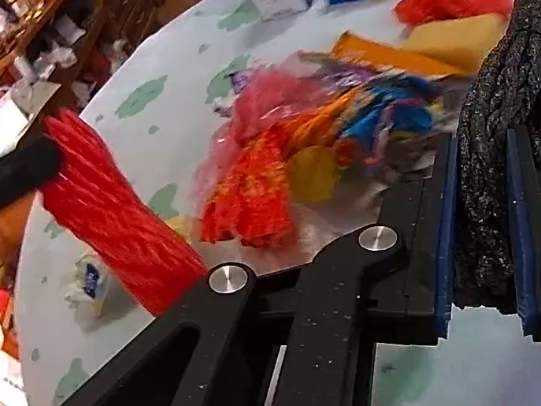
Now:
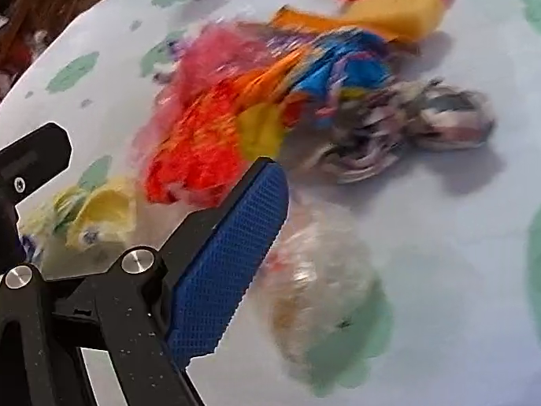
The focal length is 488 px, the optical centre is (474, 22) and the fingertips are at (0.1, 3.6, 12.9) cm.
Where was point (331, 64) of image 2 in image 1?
[379, 111]
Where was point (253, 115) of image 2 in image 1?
[308, 155]
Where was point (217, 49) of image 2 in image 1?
[271, 90]
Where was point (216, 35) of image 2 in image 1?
[269, 76]
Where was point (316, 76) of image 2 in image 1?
[365, 122]
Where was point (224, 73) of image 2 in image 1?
[276, 115]
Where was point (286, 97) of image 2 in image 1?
[336, 141]
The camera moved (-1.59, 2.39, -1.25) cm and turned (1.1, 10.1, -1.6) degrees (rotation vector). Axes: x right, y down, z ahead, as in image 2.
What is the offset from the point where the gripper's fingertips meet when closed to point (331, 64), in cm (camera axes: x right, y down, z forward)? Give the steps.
In image 1: (379, 111)
Lens distortion: small
Without the rotation = (379, 111) rotated by (-1.1, -10.1, 1.6) degrees = (282, 122)
Disparity in y = 122 - 64 = 58 px
Pixels from centre = 122 - 22 = 100 px
Depth = (focal length * move down - pixels from centre * move ahead) / disparity = (488 * 2.39 - 100 * (-1.25)) / 58 = (1166.32 - (-125)) / 58 = 1291.32 / 58 = 22.3 cm
Right of the camera ~ -6.8 cm
Down from the camera ~ 2.0 cm
From the fingertips = (right, down, depth) - fingertips = (-6.8, 2.0, 22.3) - (0.1, 3.6, 12.9) = (-6.9, -1.6, 9.4) cm
If I closed now, would that point be between the fingertips? no
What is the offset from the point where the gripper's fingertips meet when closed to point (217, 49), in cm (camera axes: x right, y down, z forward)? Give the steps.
In image 1: (271, 90)
Lens distortion: too large to triangulate
Depth ~ 23.5 cm
Right of the camera ~ -13.7 cm
Down from the camera ~ 1.4 cm
From the fingertips = (right, down, depth) - fingertips = (-13.7, 1.4, 23.5) - (0.1, 3.6, 12.9) = (-13.8, -2.2, 10.6) cm
If I closed now, would that point be between the fingertips? no
